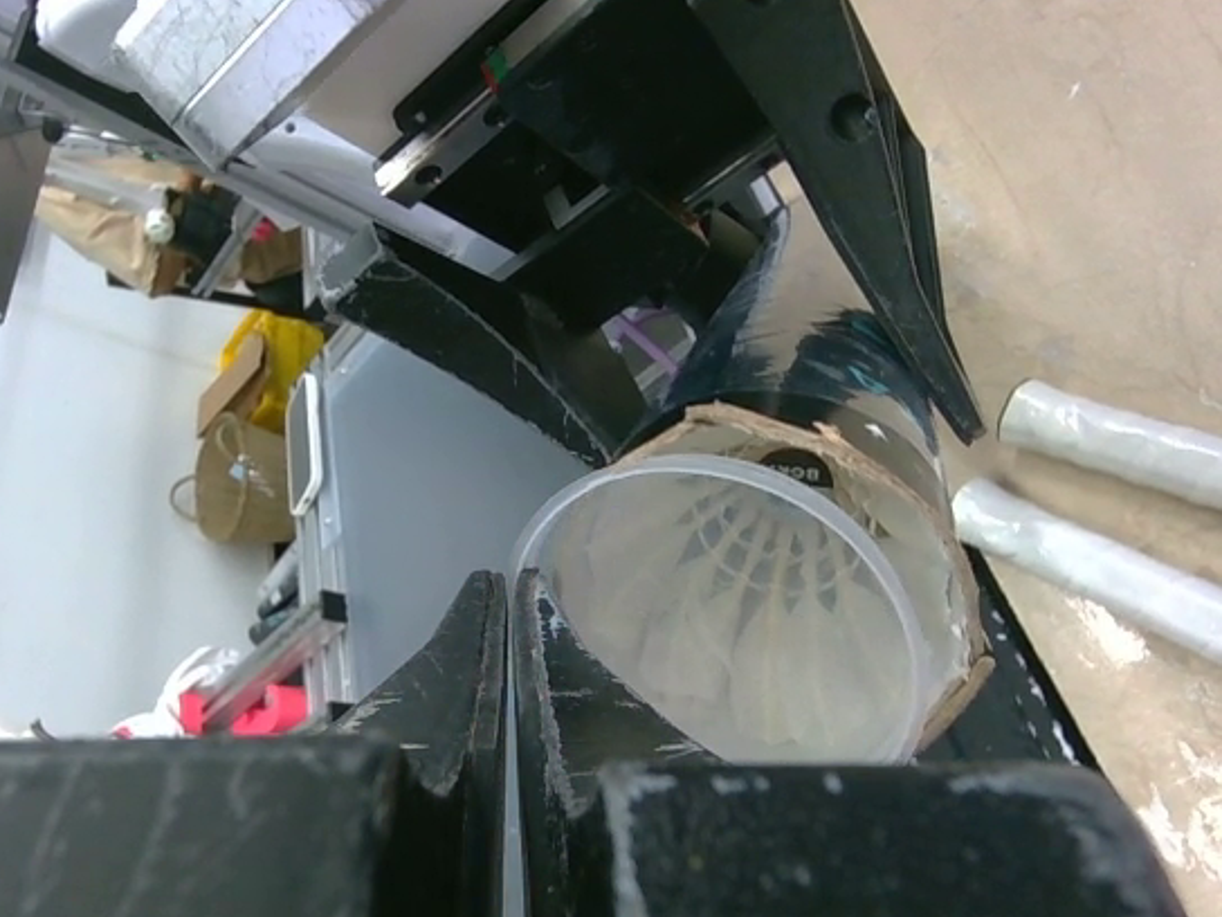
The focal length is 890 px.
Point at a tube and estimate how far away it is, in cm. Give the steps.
Position in the image: (1155, 594)
Opposite edges: (1080, 594), (1107, 537)
Apparent size = √((1107 − 1080)² + (594 − 537)²) = 63 px
Physical size ≈ 2.5 cm
Depth = focal length × physical size / apparent size = 890 × 2.5 / 63 = 35.3 cm
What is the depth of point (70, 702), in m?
2.137
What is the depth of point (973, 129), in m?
0.451
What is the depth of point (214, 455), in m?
2.602
